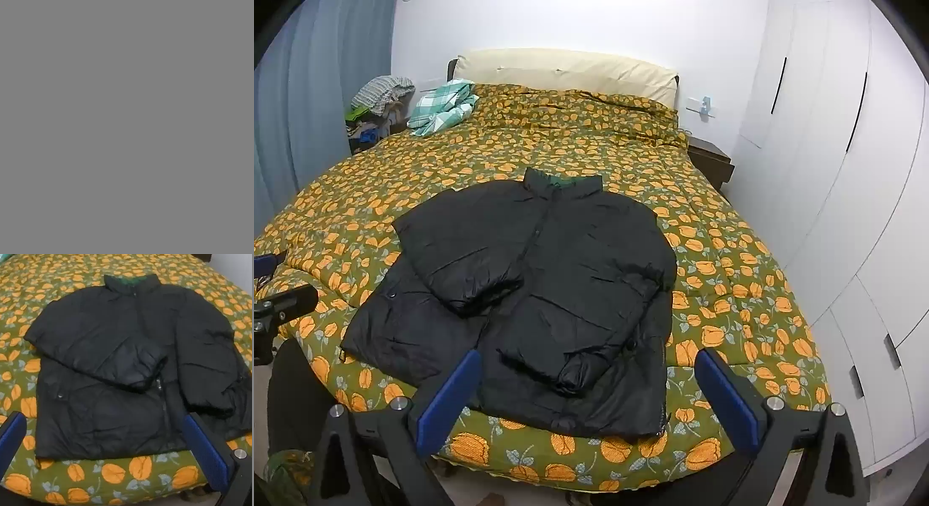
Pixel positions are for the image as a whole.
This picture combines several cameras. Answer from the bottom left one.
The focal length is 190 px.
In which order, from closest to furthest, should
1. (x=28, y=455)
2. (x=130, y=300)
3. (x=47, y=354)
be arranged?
(x=28, y=455) → (x=47, y=354) → (x=130, y=300)

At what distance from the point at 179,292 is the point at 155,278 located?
101mm

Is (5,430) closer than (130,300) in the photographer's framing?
Yes

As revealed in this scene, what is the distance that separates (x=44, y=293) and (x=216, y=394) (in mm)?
684

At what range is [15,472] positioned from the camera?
23.0cm

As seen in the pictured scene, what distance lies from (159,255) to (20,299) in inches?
33.03

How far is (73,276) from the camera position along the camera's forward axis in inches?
28.41

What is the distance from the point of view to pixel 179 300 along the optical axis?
0.535 m

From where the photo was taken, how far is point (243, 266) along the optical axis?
4.381 ft

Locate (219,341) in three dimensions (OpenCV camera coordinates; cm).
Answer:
(23.8, -8.9, 41.9)

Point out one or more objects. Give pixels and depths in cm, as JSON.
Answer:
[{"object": "black puffer jacket", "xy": [135, 372], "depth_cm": 33.8}]

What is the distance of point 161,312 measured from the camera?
507 mm

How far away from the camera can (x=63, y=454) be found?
0.257 m

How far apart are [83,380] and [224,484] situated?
0.310 metres

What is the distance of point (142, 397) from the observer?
323 millimetres

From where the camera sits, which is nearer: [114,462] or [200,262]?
[114,462]

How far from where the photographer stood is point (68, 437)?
0.274 metres

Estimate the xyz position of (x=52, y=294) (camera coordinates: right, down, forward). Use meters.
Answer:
(-0.278, -0.327, 0.617)
